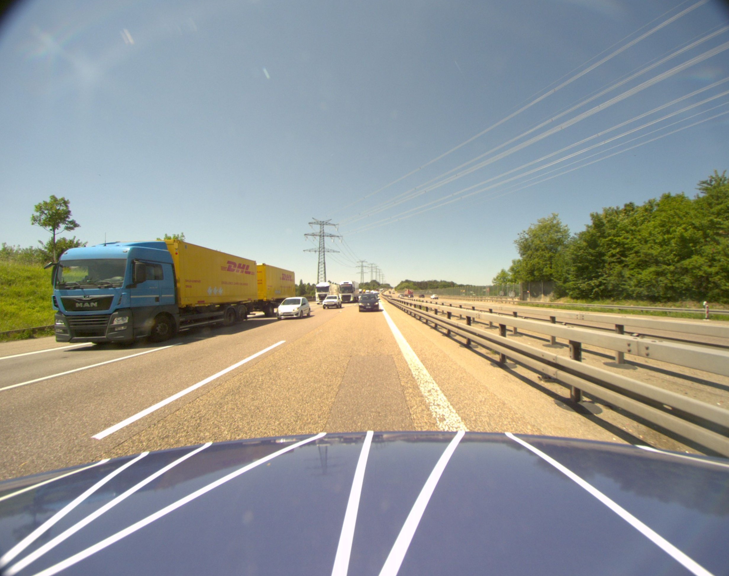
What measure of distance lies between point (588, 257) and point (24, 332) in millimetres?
46304

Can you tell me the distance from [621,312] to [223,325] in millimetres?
33600

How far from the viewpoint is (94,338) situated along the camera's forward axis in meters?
8.92

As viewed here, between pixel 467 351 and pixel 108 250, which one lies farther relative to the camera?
pixel 108 250

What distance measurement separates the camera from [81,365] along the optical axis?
7347 millimetres

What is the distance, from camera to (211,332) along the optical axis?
525 inches

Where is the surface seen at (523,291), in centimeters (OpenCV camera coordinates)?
(2659, 72, 4427)

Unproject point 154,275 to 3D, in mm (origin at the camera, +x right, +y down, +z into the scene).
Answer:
(-7635, -434, 9995)

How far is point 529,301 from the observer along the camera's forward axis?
39.6m

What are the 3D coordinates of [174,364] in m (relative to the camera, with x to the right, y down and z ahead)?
(-4.87, 1.98, 6.94)

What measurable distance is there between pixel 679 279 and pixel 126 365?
3905 cm

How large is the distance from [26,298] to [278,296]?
1429 centimetres

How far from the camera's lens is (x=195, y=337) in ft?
38.4

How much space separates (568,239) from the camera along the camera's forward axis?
4055 centimetres

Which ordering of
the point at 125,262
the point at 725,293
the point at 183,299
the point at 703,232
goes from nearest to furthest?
the point at 125,262 → the point at 183,299 → the point at 725,293 → the point at 703,232

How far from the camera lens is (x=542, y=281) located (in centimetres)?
4186

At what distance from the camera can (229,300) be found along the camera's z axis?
14.7 metres

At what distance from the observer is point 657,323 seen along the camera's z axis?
644 inches

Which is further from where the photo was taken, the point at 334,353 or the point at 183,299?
the point at 183,299

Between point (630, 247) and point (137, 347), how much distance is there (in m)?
42.5

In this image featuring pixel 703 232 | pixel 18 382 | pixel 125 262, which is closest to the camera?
pixel 18 382

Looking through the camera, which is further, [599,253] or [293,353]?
[599,253]

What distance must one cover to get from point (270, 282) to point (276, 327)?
22.8ft
